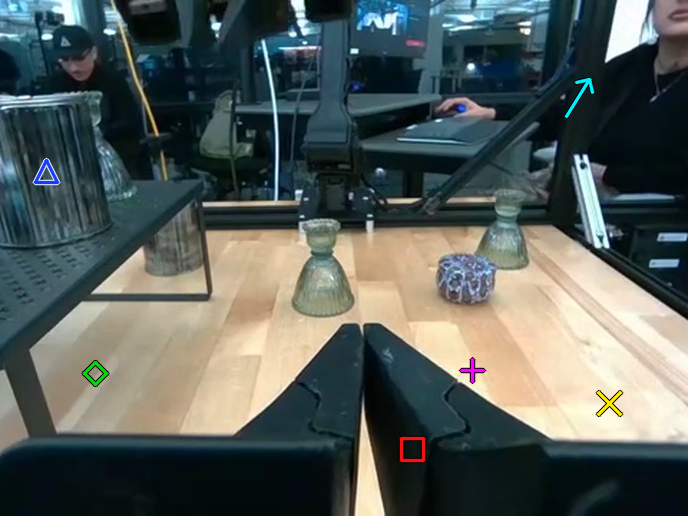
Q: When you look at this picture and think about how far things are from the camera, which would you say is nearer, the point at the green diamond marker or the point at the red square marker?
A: The point at the red square marker
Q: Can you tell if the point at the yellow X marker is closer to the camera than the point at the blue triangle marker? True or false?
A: False
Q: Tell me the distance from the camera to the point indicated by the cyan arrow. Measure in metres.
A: 0.688 metres
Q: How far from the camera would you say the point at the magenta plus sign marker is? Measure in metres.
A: 0.409 metres
